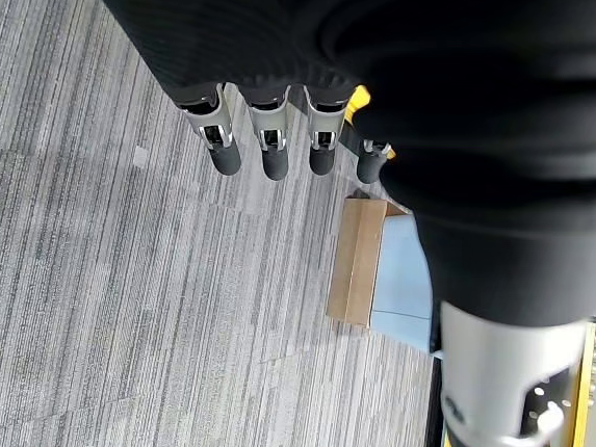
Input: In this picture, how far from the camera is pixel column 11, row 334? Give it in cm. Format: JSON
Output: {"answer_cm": 43.4}
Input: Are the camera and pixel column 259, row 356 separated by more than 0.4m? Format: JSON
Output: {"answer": true}
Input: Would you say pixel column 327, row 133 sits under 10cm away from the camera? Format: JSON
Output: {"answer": false}
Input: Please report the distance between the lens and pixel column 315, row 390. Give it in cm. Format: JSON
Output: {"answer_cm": 98.4}
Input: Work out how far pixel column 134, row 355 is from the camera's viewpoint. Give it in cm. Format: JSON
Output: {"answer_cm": 56.1}
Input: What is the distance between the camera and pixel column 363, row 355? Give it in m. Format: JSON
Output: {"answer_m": 1.190}
